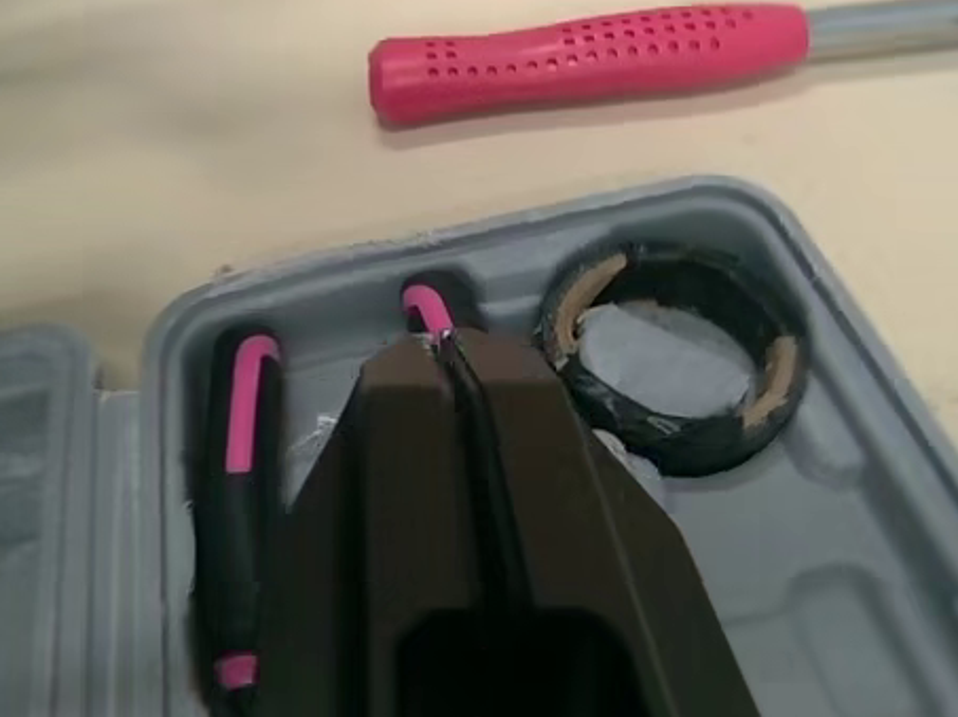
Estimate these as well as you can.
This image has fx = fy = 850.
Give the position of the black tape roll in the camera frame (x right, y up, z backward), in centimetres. 6.5, 0.0, -16.1
